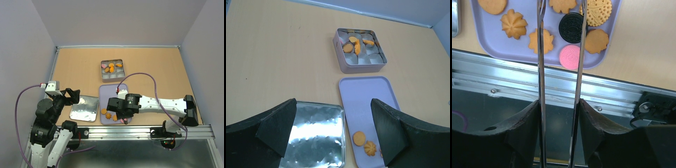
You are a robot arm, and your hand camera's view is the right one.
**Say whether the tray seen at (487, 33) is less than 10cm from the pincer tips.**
no

